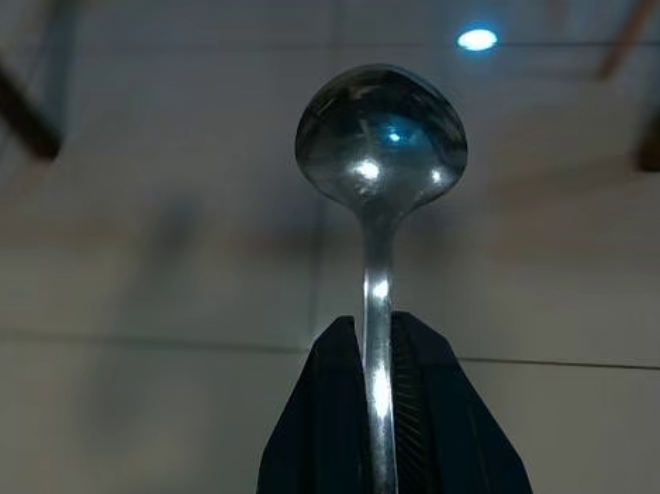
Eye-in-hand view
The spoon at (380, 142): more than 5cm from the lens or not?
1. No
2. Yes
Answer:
2.
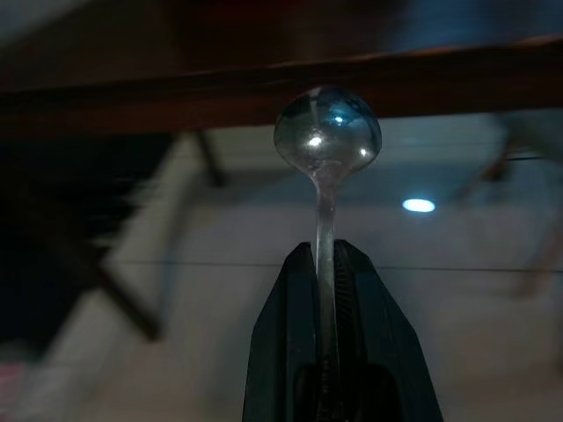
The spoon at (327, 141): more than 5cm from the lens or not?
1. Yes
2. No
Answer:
1.
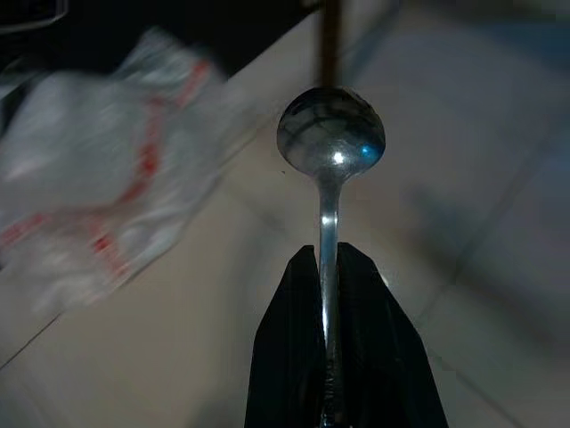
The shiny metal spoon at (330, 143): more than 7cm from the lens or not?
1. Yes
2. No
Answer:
1.
